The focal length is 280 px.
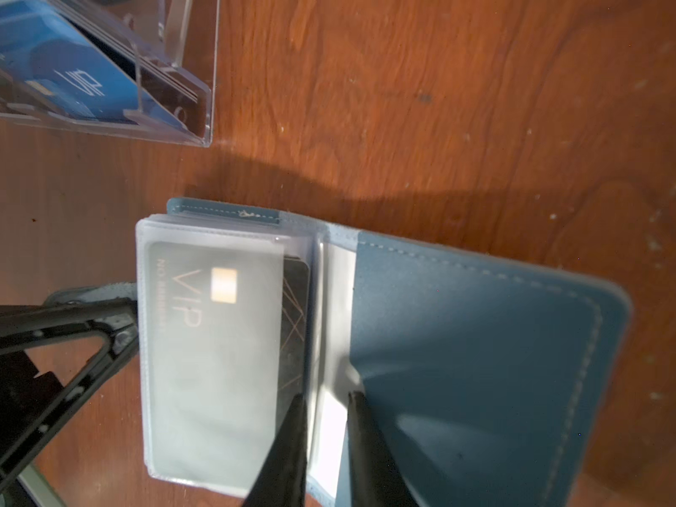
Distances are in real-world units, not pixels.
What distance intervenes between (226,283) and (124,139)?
0.393ft

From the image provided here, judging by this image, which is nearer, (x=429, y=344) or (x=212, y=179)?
(x=429, y=344)

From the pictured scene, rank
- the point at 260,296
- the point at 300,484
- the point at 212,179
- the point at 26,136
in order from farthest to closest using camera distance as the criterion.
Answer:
the point at 26,136
the point at 212,179
the point at 260,296
the point at 300,484

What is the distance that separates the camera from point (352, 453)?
0.075 metres

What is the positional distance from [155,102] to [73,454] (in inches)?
11.46

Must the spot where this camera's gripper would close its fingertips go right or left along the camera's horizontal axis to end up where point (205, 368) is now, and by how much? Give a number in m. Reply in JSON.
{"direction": "left", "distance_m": 0.041}

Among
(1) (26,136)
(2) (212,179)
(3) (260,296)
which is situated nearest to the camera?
(3) (260,296)

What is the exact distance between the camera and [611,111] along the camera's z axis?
0.071m

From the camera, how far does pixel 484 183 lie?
0.085 m

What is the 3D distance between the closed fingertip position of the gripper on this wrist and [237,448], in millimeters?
36

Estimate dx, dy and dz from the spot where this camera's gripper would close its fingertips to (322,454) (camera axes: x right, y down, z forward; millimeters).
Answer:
(-1, 15, 2)

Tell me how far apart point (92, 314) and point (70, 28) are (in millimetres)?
91

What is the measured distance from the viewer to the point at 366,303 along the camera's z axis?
8.2cm

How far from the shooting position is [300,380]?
94mm

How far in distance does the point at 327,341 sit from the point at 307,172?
0.190 feet

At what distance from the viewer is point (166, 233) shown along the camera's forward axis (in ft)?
0.295

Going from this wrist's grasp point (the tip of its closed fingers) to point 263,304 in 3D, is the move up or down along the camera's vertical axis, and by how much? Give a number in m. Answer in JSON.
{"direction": "up", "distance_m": 0.033}

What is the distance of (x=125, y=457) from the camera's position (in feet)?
0.645

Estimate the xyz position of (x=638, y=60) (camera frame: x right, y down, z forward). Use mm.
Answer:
(70, -42, 68)

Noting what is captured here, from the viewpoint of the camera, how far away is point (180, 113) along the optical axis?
0.112 meters

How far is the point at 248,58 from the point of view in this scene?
111mm

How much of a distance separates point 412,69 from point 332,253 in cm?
5.9

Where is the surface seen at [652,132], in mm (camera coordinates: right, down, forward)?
(74, -27, 69)

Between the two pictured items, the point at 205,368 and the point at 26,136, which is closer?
the point at 205,368

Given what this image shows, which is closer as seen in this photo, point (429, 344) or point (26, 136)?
point (429, 344)

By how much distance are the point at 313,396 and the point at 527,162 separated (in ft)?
0.306

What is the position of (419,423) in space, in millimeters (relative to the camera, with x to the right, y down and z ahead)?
(21, 42, 77)
